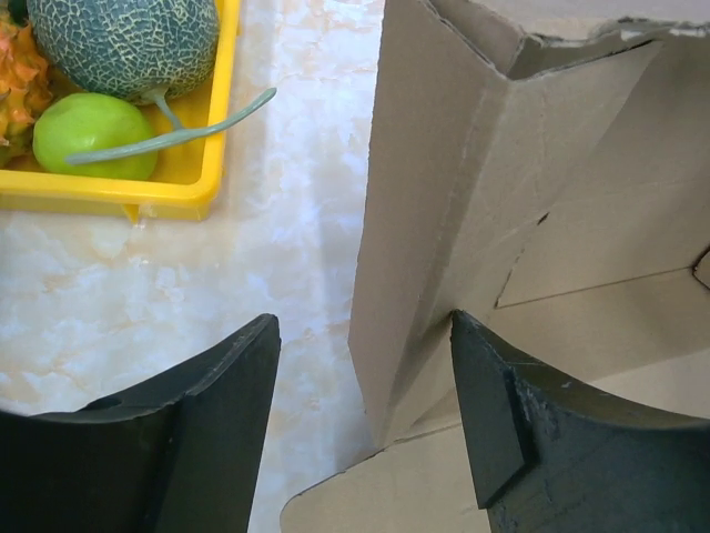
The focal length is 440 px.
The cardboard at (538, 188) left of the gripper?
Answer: no
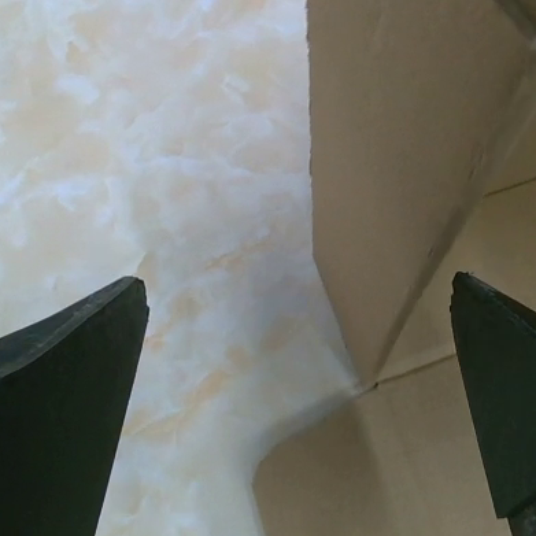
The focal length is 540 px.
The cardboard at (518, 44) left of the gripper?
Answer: no
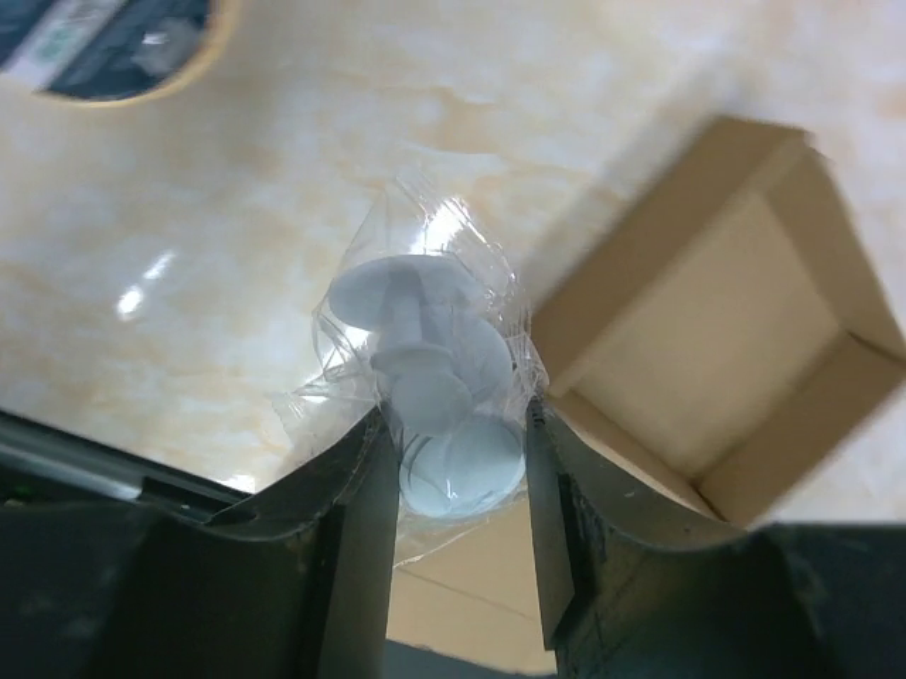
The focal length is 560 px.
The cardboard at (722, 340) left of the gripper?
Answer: no
